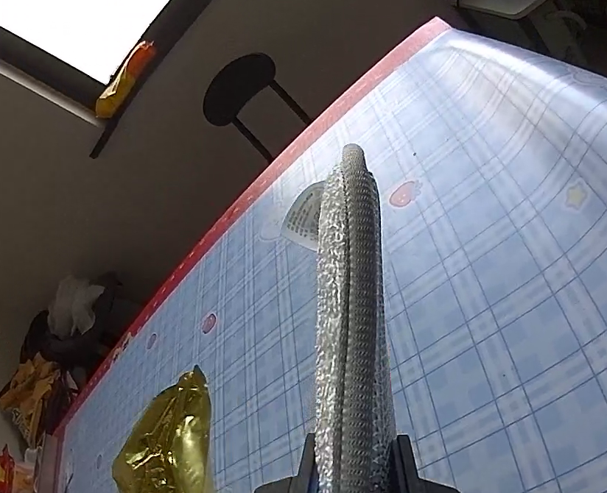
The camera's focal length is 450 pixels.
Work out whether the surface at (359, 103) or the surface at (300, 79) is the more distant one. the surface at (300, 79)
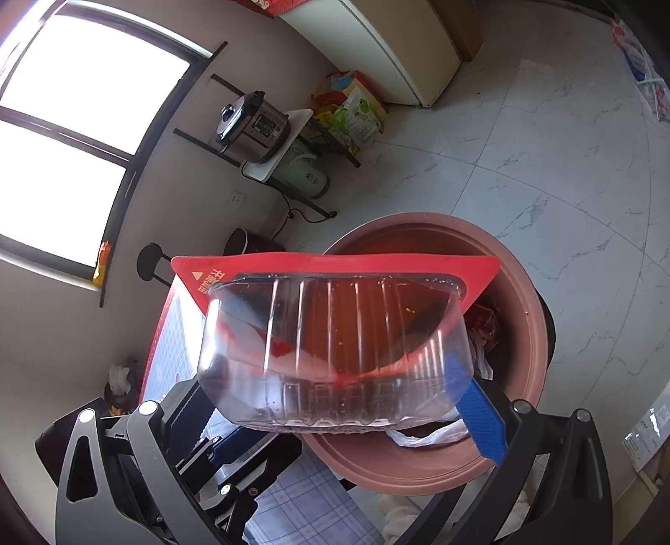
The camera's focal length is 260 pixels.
Work out whether the surface at (342, 461) or the surface at (134, 375) is the more distant one. the surface at (134, 375)
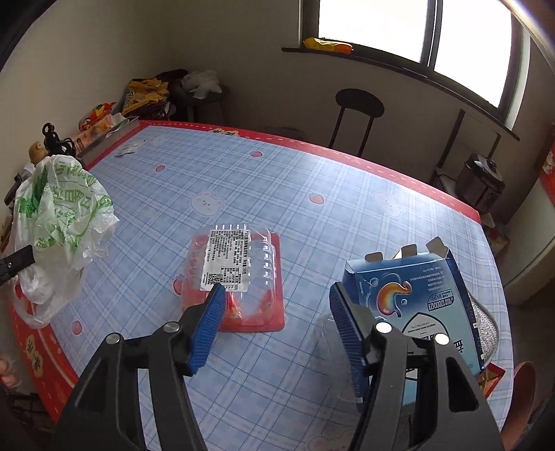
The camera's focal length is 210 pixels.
Work out whether the surface at (219, 363) or the surface at (434, 186) is the more distant one. the surface at (434, 186)
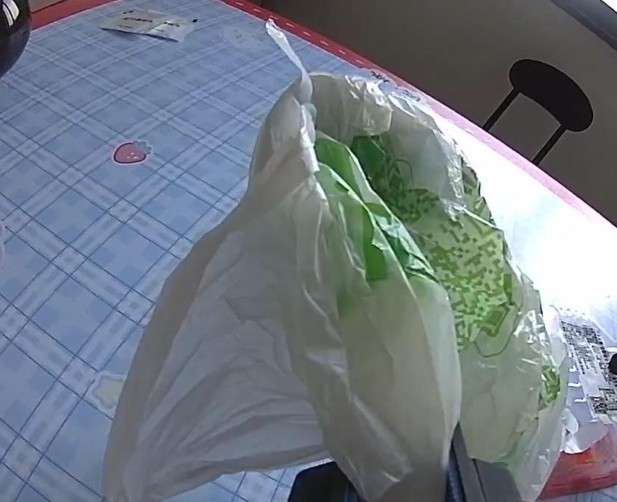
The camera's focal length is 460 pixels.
Work out whether the surface at (532, 211) or the surface at (235, 236) is the more distant one. the surface at (532, 211)
